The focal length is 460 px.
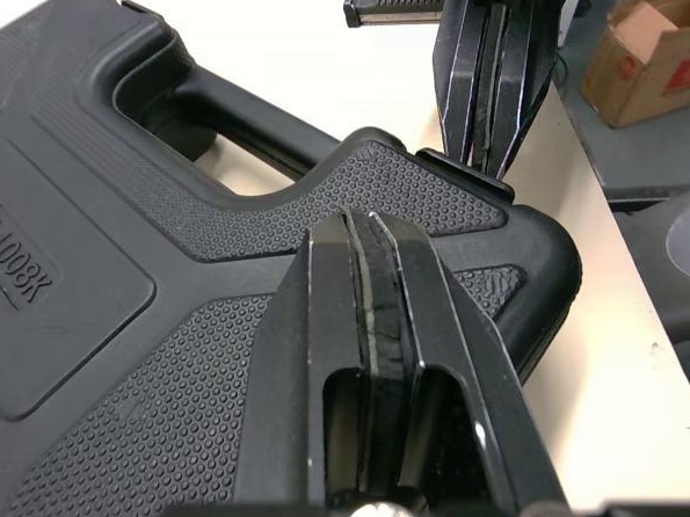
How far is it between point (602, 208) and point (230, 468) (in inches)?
6.91

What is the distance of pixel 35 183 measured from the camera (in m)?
0.145

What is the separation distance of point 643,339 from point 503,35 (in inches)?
4.40

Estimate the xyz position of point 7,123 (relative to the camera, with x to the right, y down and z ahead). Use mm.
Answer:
(-127, -51, 165)

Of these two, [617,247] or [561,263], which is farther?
[617,247]

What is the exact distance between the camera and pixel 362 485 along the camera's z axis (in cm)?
6.3

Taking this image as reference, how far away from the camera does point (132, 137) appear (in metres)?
0.154

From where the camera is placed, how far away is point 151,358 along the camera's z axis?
104mm

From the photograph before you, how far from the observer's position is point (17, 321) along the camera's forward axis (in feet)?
0.384

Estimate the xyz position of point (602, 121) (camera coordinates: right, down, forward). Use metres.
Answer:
(0.538, -0.287, 0.938)

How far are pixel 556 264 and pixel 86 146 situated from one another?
151 millimetres

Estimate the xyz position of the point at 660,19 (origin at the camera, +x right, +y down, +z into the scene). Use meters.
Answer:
(0.603, -0.458, 0.853)

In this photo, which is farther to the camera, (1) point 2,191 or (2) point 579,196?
(2) point 579,196

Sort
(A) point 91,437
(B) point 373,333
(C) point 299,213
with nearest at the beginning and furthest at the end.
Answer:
(B) point 373,333 < (A) point 91,437 < (C) point 299,213

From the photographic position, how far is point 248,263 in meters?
0.116

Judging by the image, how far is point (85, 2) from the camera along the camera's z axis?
197 millimetres

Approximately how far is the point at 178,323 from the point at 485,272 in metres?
0.073

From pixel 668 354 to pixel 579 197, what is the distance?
0.071m

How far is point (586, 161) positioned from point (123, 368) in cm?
20.1

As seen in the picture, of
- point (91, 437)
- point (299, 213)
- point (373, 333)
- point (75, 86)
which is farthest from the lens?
point (75, 86)

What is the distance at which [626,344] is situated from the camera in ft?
0.509

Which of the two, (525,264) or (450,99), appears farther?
(450,99)

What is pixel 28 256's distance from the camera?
12.9 cm
